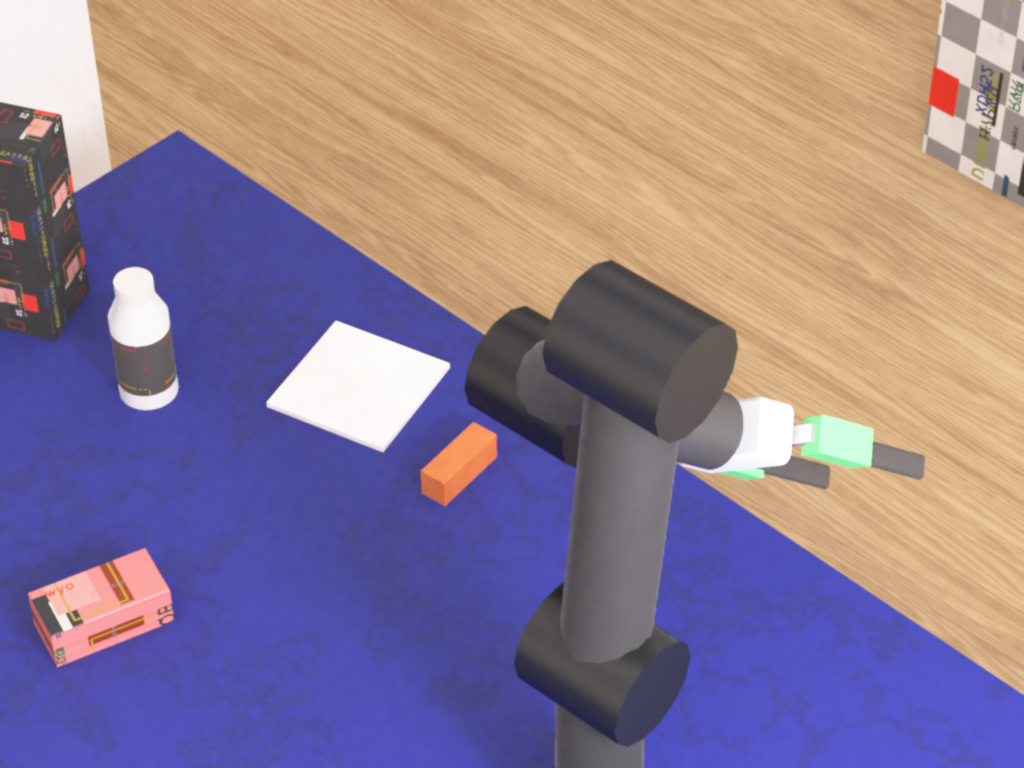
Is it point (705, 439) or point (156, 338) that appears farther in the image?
point (156, 338)

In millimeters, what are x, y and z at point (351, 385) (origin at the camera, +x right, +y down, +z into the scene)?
(-127, 1, 2077)

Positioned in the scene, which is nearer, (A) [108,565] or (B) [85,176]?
(A) [108,565]

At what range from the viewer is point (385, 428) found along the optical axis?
6.702 ft

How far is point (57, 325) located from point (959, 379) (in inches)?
52.85

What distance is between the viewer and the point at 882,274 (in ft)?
10.645

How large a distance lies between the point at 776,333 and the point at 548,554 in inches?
49.78

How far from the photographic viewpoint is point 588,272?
1.467 m

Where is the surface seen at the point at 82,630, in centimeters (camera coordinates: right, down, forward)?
(-30.6, 17.6, 186.8)

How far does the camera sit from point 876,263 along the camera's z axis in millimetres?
3259

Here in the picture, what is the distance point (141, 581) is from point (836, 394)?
4.511ft

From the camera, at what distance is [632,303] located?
1.449 m

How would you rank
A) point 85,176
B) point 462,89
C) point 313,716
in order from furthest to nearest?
point 462,89 → point 85,176 → point 313,716

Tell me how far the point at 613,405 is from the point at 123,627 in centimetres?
56.9

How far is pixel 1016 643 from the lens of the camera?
2824mm

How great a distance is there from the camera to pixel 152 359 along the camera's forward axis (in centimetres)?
203.0

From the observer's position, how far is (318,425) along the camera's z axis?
6.725ft

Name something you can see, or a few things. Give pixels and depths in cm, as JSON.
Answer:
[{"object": "block", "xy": [459, 464], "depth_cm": 198.6}, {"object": "box", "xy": [101, 607], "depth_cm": 187.5}]
